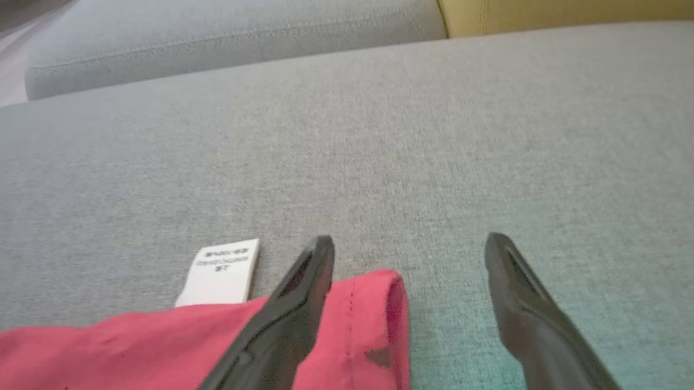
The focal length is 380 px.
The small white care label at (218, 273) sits 16.5 cm from the camera.
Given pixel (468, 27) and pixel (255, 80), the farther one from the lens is pixel (468, 27).
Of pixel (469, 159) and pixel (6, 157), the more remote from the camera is pixel (6, 157).
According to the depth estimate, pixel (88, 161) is 24.8 cm from the camera.
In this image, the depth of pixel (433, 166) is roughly 18.9 cm.
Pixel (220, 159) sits 22.3 cm from the camera.
